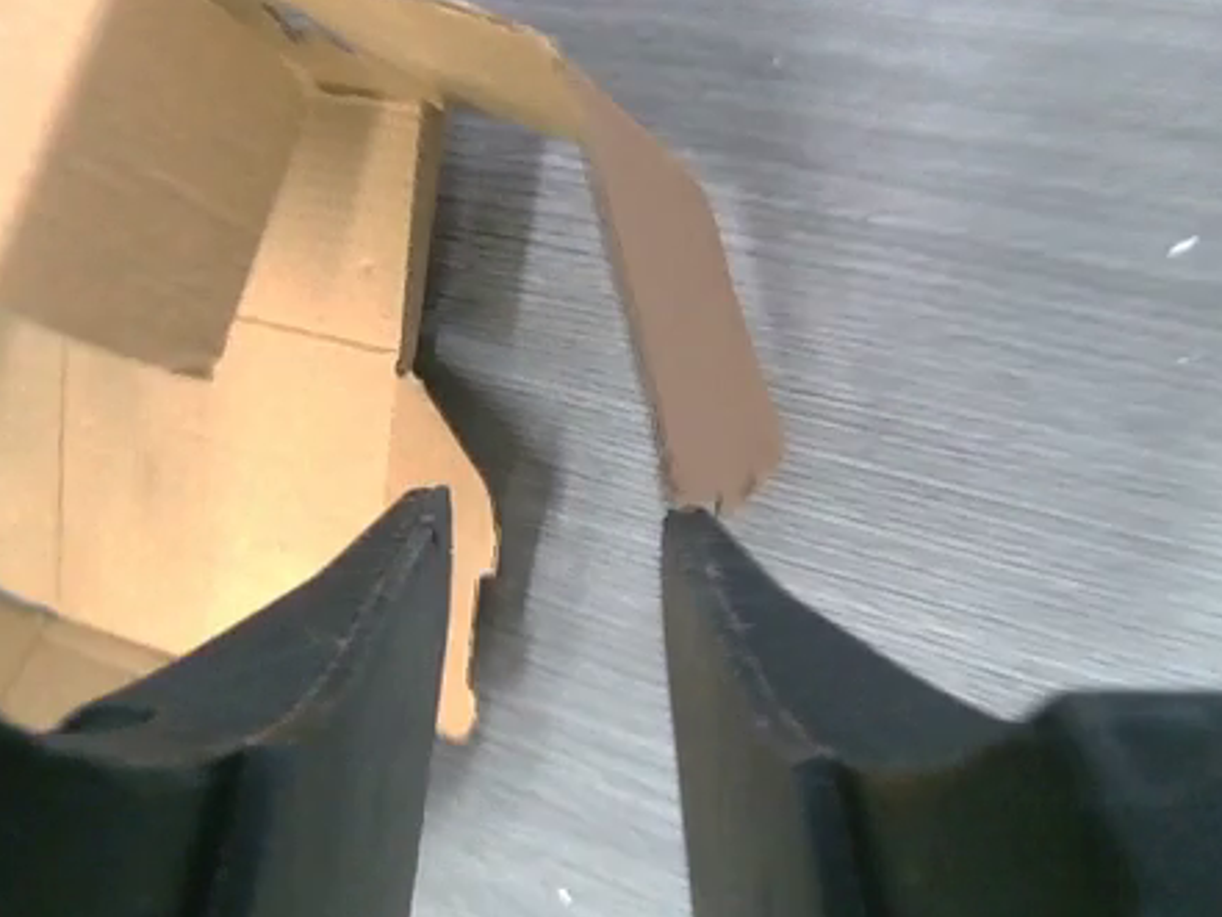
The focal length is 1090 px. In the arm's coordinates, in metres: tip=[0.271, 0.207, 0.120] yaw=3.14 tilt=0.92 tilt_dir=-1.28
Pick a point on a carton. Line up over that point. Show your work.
Carton: pixel (139, 134)
Spot straight below the gripper: (723, 466)
Offset right in the picture ≈ -0.060 m
Offset up in the picture ≈ 0.054 m
Picture right, in the arm's axes = (cos(yaw), sin(yaw)) = (cos(3.14), sin(3.14)) = (-1.000, 0.002)
Picture up, in the arm's axes = (-sin(yaw), cos(yaw)) = (-0.002, -1.000)
Move = offset right × picture right + offset up × picture up = -0.060 × (-1.000, 0.002) + 0.054 × (-0.002, -1.000) = (0.060, -0.054) m
Goal = tip + move = (0.271, 0.207) + (0.060, -0.054) = (0.331, 0.153) m
Length of the move = √(0.060² + (-0.054)²) = 0.081 m
Lined up to begin with (within 0.02 m)? 0.081 ≥ 0.02, so no
